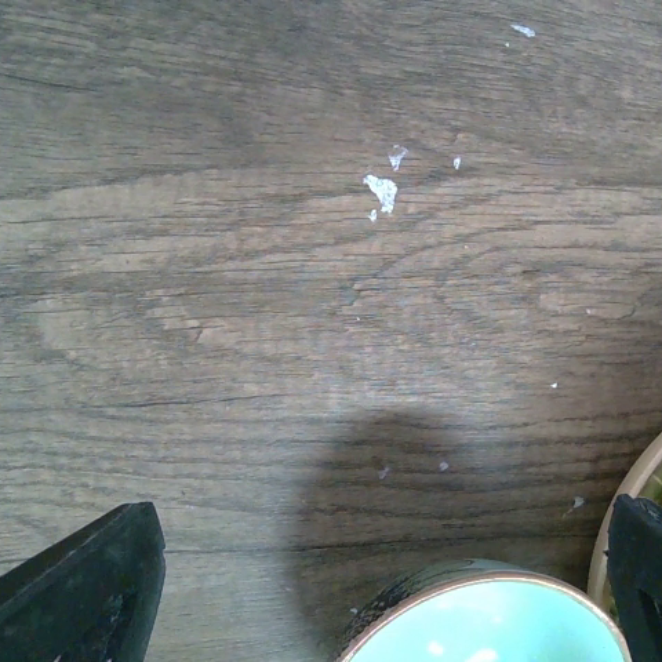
**Is the bowl at x=479, y=610 less than 190 mm from the gripper's fingertips?
A) Yes B) No**
A) Yes

